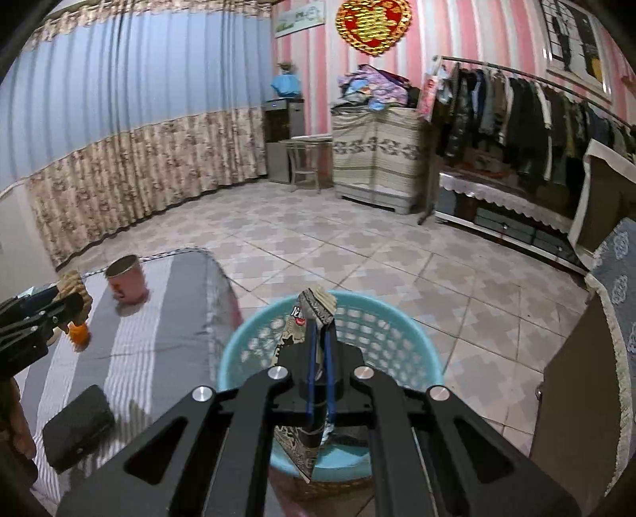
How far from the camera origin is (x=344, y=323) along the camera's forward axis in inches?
14.13

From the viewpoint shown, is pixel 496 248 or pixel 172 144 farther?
pixel 172 144

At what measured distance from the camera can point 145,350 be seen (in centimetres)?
26.4

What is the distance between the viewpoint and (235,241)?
1550 mm

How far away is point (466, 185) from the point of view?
1.501 metres

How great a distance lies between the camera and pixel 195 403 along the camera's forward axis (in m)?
0.055

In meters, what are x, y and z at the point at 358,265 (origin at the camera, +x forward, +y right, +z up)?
(1.295, 0.205, -0.026)

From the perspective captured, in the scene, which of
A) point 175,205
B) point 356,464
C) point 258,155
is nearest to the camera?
point 356,464

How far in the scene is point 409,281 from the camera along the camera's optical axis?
1168 millimetres

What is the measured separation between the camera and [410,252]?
4.596 feet

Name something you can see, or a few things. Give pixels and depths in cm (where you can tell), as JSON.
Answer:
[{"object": "brown cabinet", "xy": [584, 398]}, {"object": "basket", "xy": [382, 322], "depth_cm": 32.4}, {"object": "printed snack packet", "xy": [300, 446]}]

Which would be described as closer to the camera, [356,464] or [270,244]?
[356,464]

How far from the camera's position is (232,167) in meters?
2.620

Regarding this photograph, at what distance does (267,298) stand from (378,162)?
1375 millimetres

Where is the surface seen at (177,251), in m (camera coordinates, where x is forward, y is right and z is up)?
(0.487, -0.321, 0.022)

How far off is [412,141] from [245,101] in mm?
1993

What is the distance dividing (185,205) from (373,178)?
1924 millimetres

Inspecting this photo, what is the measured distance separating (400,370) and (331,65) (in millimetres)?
2807
